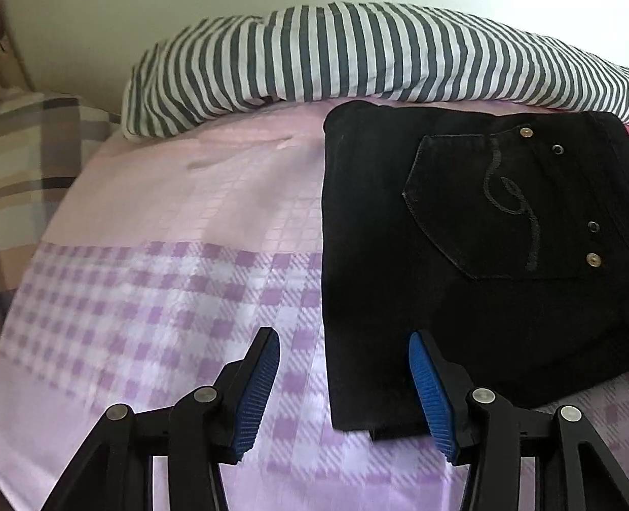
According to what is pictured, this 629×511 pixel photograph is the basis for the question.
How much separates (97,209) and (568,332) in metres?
0.389

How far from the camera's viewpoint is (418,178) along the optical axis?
0.172 meters

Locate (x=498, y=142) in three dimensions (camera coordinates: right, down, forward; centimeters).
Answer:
(13.0, -8.2, 18.4)

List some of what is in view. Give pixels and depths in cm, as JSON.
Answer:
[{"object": "striped cloth", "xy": [392, 58], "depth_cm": 26.2}, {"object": "folded black pants", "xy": [468, 276], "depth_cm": 14.3}]

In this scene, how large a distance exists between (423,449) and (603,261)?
15.6 centimetres

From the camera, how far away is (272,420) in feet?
0.479

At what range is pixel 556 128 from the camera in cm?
16.7

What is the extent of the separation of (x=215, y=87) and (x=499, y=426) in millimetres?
344

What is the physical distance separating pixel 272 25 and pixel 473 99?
241mm

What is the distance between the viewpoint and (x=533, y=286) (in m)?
0.134

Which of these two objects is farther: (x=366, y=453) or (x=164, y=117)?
(x=164, y=117)

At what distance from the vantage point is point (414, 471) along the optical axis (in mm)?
121

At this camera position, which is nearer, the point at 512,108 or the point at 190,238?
the point at 190,238

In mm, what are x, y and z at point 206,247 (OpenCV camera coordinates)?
(-78, -6, 213)

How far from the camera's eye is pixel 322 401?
14.9 cm

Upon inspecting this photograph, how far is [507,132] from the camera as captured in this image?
7.33 inches

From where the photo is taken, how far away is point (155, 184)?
0.265 m

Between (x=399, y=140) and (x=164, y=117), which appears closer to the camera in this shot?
(x=399, y=140)
